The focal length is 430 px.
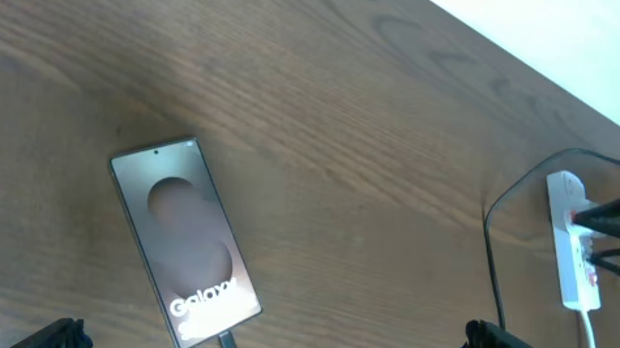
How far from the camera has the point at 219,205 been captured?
359mm

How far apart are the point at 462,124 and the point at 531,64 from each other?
0.882 ft

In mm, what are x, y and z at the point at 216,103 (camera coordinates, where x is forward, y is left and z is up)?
(402, 89, 66)

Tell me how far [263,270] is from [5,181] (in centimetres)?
21.0

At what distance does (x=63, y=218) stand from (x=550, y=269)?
61.8 centimetres

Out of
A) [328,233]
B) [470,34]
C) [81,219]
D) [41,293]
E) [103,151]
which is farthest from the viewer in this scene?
[470,34]

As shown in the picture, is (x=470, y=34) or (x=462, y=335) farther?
(x=470, y=34)

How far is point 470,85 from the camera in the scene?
0.649 meters

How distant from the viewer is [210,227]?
13.73 inches

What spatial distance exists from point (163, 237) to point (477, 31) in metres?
0.611

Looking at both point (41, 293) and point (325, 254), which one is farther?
point (325, 254)

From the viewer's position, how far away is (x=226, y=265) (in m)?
0.346

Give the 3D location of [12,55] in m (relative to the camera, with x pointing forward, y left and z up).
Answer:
(0.316, 0.229, 0.091)

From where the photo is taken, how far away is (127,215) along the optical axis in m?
0.319

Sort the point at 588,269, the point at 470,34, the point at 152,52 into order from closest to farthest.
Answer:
the point at 152,52, the point at 588,269, the point at 470,34

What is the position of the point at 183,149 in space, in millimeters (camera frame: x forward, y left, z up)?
(356, 108, 21)

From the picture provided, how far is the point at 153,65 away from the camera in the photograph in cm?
37.8

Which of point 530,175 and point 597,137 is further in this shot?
point 597,137

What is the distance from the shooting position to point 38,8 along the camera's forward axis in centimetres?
33.9

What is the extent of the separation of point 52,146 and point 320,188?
243 mm

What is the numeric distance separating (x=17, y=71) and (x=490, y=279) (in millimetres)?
542

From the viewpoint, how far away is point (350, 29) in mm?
541

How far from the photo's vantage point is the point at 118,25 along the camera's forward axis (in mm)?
372
